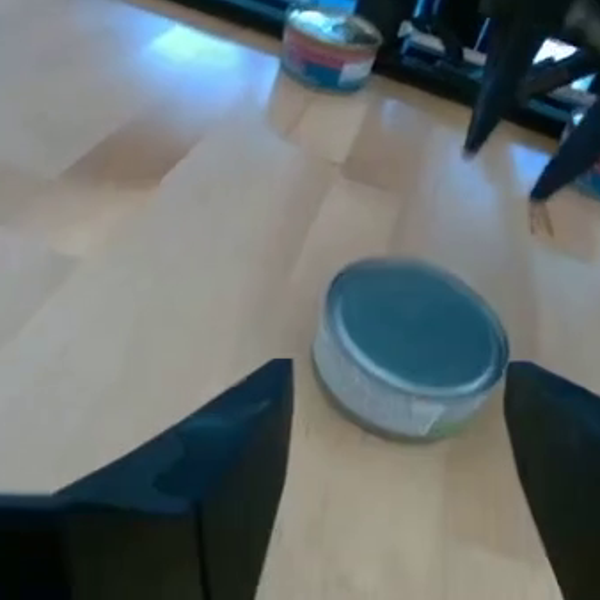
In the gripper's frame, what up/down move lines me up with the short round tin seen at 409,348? down 0.053 m
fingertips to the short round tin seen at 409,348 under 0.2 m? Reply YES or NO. YES
